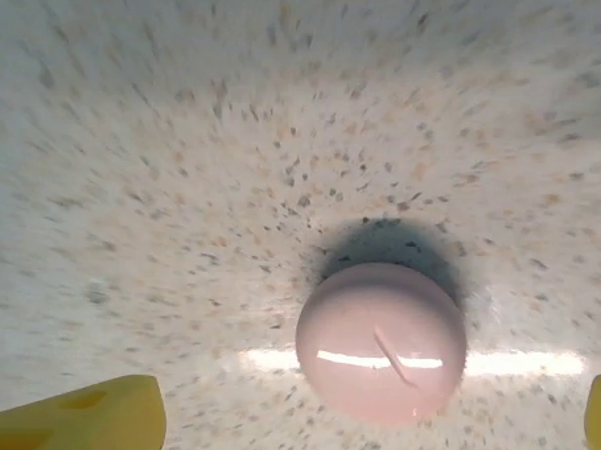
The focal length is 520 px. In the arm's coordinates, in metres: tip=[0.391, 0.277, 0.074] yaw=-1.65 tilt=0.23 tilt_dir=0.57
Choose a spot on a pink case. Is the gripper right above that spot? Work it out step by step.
Pink case: at (381, 341)
Going straight down, the gripper lands at: (398, 291)
Error right in the image ≈ -0.005 m
Error up in the image ≈ -0.013 m
Image right, in the arm's axes = (cos(yaw), sin(yaw)) = (cos(-1.65), sin(-1.65)) = (-0.079, -0.997)
Image up, in the arm's axes = (-sin(yaw), cos(yaw)) = (0.997, -0.079)
Move = error right × image right + error up × image up = -0.005 × (-0.079, -0.997) + (-0.013) × (0.997, -0.079) = (-0.013, 0.006) m
New position = tip + move = (0.391, 0.277) + (-0.013, 0.006) = (0.378, 0.283) m
Length of the move = √((-0.013)² + 0.006²) = 0.014 m
Lined up (within 0.02 m)? 0.014 < 0.02, so yes
